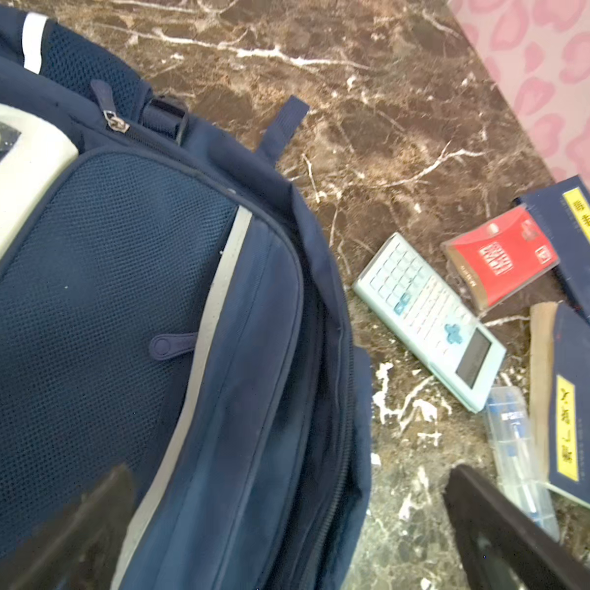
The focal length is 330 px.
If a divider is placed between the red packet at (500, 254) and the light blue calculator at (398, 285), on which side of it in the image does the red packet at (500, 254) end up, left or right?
right

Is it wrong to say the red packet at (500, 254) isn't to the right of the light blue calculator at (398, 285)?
yes

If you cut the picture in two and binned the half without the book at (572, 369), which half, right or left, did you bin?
left

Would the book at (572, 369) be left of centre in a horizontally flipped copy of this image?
yes

